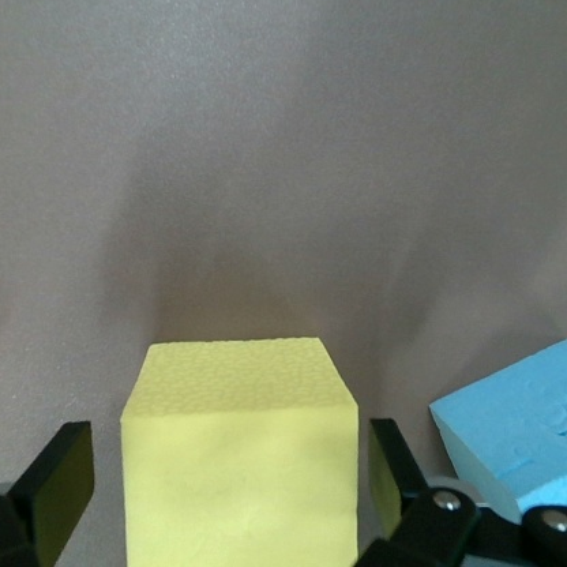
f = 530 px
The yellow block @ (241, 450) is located 1.5 inches from the end effector's fingertips.
